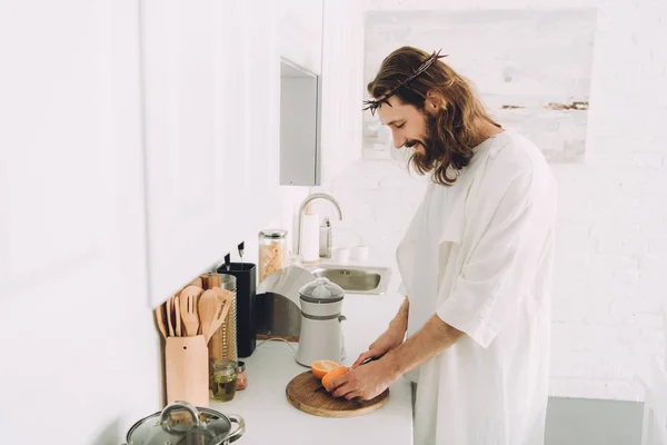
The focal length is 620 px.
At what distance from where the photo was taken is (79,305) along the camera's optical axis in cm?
63

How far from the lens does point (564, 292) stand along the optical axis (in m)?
3.19

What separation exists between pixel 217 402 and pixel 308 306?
332 millimetres

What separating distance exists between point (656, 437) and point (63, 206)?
2.23 m

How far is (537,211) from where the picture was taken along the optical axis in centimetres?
140

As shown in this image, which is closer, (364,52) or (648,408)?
(648,408)

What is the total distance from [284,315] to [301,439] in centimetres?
60

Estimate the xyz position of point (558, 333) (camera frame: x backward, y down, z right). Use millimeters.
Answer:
(-3229, 578, 1177)

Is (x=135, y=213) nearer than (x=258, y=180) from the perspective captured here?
Yes

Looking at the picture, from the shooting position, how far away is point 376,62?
3.17 metres

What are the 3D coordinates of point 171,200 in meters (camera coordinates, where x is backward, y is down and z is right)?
(-0.63, -0.02, -0.17)

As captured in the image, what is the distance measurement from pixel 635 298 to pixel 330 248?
158cm

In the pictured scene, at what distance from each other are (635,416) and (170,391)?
2.80 m

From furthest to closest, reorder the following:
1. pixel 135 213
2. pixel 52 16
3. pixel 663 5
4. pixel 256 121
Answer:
pixel 663 5 > pixel 256 121 > pixel 135 213 > pixel 52 16

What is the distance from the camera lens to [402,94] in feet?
4.92

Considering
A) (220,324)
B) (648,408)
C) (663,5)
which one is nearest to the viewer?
(220,324)

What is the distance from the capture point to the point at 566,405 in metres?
3.25

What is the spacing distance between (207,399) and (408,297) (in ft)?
2.10

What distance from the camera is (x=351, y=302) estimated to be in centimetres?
240

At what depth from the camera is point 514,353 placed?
1.52 m

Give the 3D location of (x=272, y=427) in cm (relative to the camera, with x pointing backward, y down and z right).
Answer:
(-131, 44, -13)

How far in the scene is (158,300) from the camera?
586 millimetres

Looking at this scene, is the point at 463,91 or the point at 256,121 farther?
the point at 463,91
